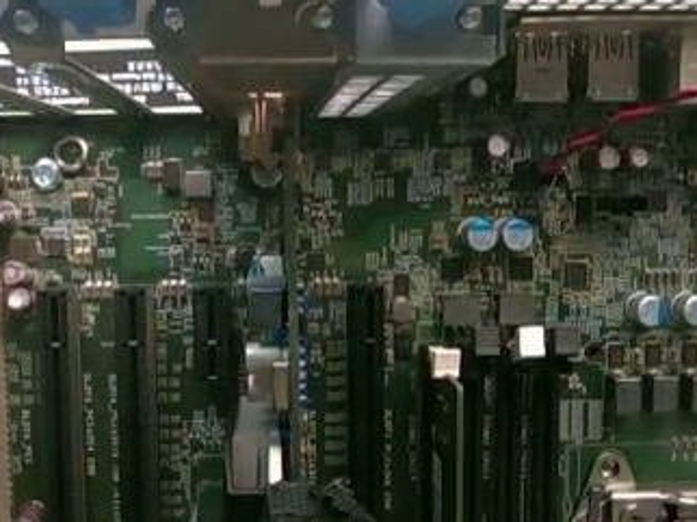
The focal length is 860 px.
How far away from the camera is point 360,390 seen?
9.04 inches

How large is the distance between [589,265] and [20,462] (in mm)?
163

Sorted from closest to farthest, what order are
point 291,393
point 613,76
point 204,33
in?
1. point 204,33
2. point 291,393
3. point 613,76

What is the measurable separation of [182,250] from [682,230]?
0.135 m

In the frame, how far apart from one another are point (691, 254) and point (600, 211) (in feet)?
0.094

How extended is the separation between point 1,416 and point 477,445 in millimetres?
128

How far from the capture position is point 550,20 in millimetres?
198

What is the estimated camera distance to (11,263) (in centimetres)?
21.5

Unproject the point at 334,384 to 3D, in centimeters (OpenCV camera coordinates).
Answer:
(-0.4, 3.3, 22.9)

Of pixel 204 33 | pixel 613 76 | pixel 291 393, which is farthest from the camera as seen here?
pixel 613 76

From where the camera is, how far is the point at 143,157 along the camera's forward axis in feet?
0.731

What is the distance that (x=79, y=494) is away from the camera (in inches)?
8.88

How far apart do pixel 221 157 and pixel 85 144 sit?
0.036 m

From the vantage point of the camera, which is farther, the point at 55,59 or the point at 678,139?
the point at 678,139

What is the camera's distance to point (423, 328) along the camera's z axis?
23.4 centimetres

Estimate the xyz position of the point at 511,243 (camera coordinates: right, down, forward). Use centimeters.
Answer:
(4.2, -0.5, 22.7)

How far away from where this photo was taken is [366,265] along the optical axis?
0.231 m

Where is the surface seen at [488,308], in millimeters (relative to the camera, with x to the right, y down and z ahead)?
(37, 13, 233)

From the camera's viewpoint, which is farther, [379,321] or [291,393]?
[379,321]

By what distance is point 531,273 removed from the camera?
0.234m

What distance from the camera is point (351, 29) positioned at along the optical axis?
11.7cm

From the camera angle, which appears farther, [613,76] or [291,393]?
[613,76]
